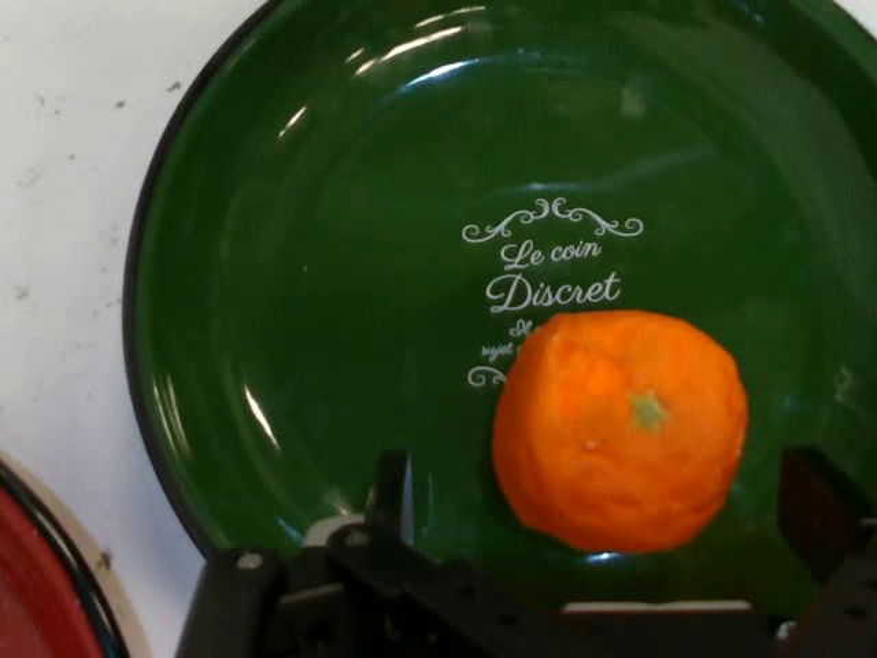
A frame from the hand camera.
To get to the plate near (388, 181) in this view, which way must the orange fruit near (620, 424) slide, left or right?
Answer: left
So the gripper opens to 4 cm. Is the orange fruit near (620, 424) too wide for it?
Answer: yes
The plate near (388, 181) remains still. In the picture, must the orange fruit near (620, 424) travel down or up to get to it?
Answer: up
